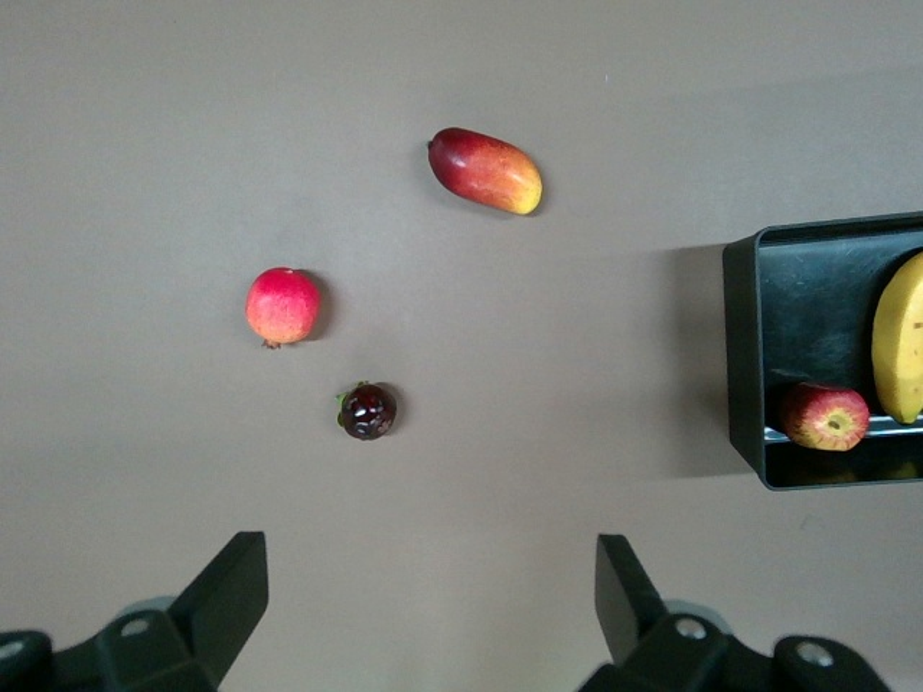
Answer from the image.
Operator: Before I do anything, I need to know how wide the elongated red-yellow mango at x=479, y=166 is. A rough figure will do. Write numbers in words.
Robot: Six centimetres
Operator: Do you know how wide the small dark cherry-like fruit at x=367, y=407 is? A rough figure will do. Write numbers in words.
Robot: Six centimetres
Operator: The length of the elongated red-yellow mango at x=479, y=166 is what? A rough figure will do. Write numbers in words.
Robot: Twelve centimetres
